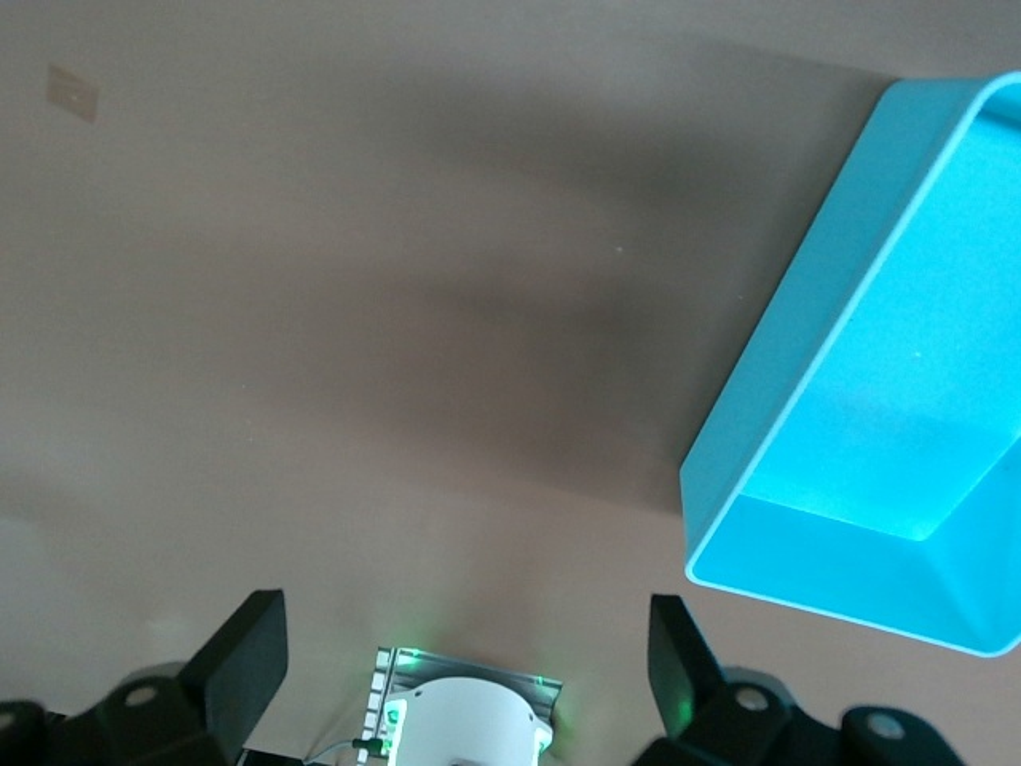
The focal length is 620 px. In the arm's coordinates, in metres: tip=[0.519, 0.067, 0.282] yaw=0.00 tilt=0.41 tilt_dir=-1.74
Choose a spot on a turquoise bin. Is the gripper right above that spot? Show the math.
Turquoise bin: at (852, 466)
Going straight down, the gripper lands at: (524, 264)
Error right in the picture ≈ 0.254 m
Error up in the picture ≈ -0.156 m
Picture right, in the arm's axes = (cos(yaw), sin(yaw)) = (cos(0.00), sin(0.00)) = (1.000, 0.000)
Picture up, in the arm's axes = (-sin(yaw), cos(yaw)) = (0.000, 1.000)
Move = error right · picture right + error up · picture up = 0.254 · (1.000, 0.000) + (-0.156) · (0.000, 1.000) = (0.254, -0.156) m
New position = tip + move = (0.519, 0.067) + (0.254, -0.156) = (0.773, -0.089) m
Length of the move = √(0.254² + (-0.156)²) = 0.298 m
Lined up (within 0.02 m)? 0.298 ≥ 0.02, so no
